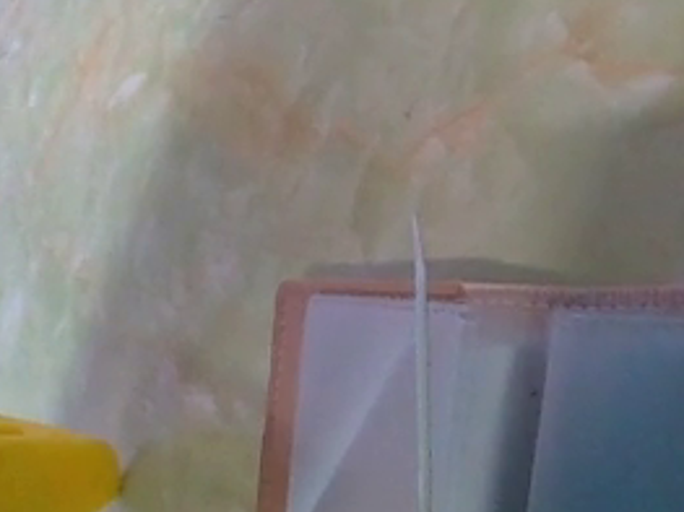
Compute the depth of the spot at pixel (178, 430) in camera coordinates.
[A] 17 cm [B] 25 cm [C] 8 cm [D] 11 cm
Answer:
B
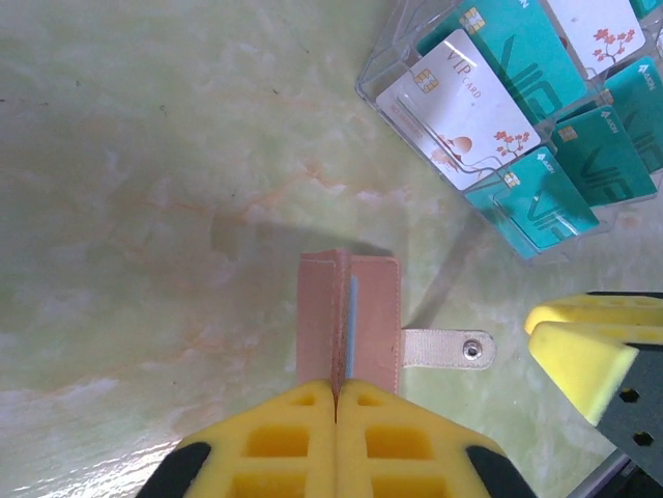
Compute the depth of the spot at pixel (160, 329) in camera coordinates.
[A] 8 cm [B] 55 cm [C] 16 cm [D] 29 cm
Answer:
C
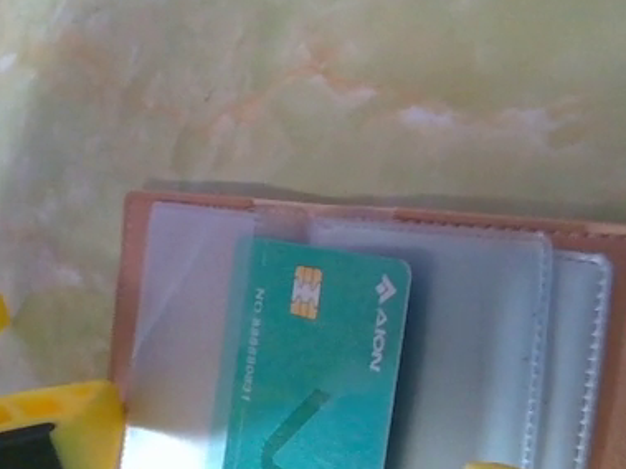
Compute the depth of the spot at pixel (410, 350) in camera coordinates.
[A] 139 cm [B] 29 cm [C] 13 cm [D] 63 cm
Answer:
C
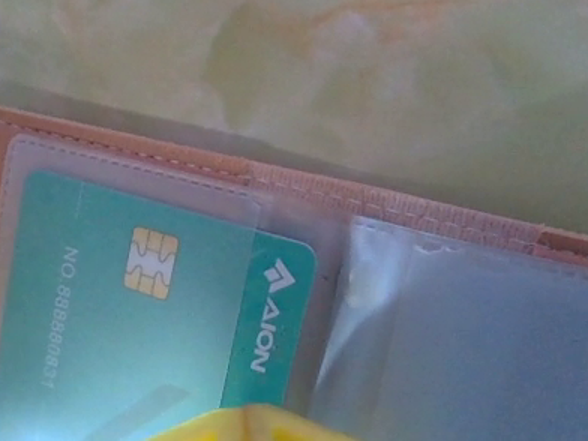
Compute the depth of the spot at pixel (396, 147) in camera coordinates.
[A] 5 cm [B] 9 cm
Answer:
B
